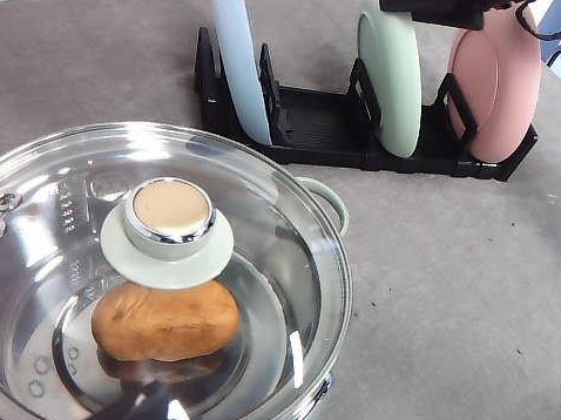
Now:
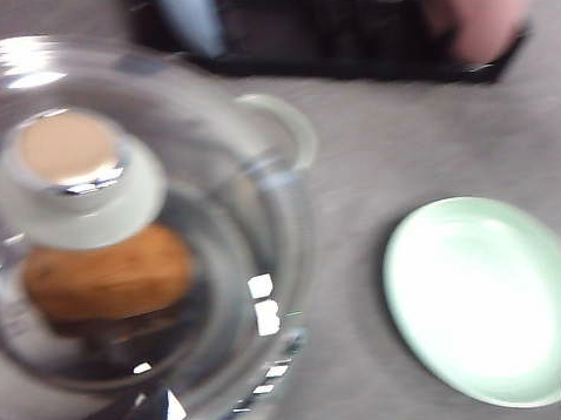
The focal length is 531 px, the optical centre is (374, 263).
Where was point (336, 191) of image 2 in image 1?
[360, 264]
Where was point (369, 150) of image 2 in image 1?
[390, 230]
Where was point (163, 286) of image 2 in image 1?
[213, 333]
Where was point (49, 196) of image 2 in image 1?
[150, 242]
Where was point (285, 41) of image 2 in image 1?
[322, 135]
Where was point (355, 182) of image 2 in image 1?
[377, 257]
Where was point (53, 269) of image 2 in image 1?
[126, 311]
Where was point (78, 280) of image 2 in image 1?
[146, 322]
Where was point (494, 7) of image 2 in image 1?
[504, 117]
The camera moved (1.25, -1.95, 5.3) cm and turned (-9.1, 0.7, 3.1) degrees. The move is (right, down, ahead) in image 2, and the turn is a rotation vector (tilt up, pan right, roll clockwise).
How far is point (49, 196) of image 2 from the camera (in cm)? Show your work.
Same point in image 1: (150, 242)
Lens distortion: small
With the camera's turn undone = (150, 242) rotated by (9.1, -0.7, -3.1) degrees = (135, 169)
Disparity in x = 135 − 49 = 86 px
Pixels from centre = 135 − 374 = -239 px
Depth = (focal length × move right − pixels from centre × move ahead) / disparity = (531 × 1.25 − (-239) × 5.3) / 86 = (663.75 − (-1266.7)) / 86 = 1930.45 / 86 = 22.4 cm
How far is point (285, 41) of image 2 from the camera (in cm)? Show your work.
Same point in image 1: (322, 135)
Lens distortion: small
With the camera's turn undone = (322, 135) rotated by (9.1, -0.7, -3.1) degrees = (303, 45)
Disparity in x = 303 − 285 = 18 px
Pixels from centre = 303 − 374 = -71 px
Depth = (focal length × move right − pixels from centre × move ahead) / disparity = (531 × 1.25 − (-71) × 5.3) / 18 = (663.75 − (-376.3)) / 18 = 1040.05 / 18 = 57.8 cm
